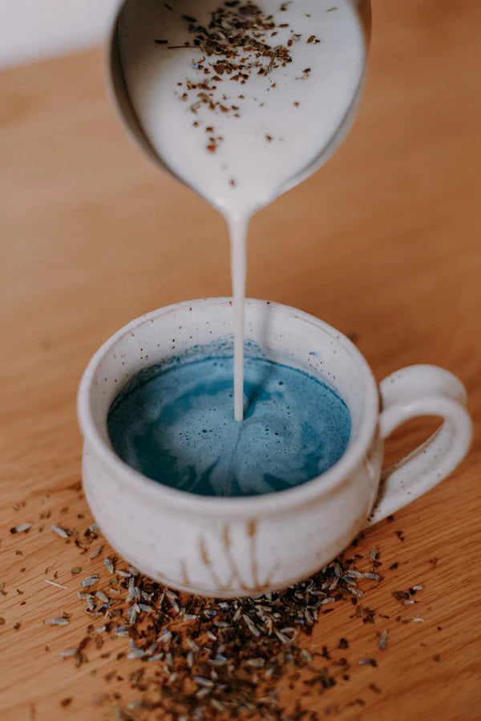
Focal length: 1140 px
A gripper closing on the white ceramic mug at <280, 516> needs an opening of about 3.7 inches.
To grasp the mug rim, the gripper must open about 3.5 inches.
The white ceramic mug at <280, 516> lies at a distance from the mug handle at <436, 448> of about 2.7 inches.
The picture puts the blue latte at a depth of 15.8 inches.
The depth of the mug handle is 15.1 inches.
